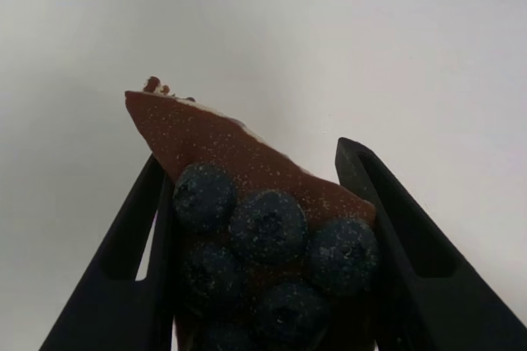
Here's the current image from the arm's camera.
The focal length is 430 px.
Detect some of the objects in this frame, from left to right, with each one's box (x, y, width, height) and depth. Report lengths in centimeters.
blueberry: [173, 164, 63, 70], 10.1 cm
blueberry: [180, 242, 66, 75], 9.6 cm
blueberry: [229, 190, 78, 76], 9.5 cm
blueberry: [306, 219, 73, 77], 9.3 cm

